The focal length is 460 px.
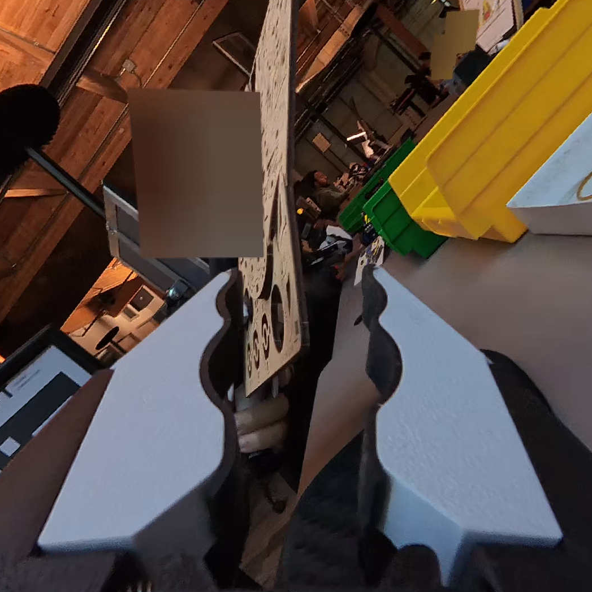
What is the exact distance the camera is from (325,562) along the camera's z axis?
0.734 feet

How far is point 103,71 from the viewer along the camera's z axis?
4.69 metres

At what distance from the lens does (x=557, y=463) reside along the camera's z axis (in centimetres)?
7.1

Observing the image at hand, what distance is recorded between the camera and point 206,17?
472.0 cm

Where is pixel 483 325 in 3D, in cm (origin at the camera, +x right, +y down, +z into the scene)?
(13.2, 2.2, 31.4)

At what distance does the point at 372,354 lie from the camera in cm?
11.0

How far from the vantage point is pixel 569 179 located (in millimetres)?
341

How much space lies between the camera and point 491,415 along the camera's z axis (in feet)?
0.26

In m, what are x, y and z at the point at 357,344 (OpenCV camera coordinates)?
(0.079, 0.062, 0.563)

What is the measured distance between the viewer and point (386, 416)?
80 millimetres

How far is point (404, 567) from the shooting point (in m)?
0.06

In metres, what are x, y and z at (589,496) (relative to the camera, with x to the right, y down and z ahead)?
(0.044, 0.030, 0.066)
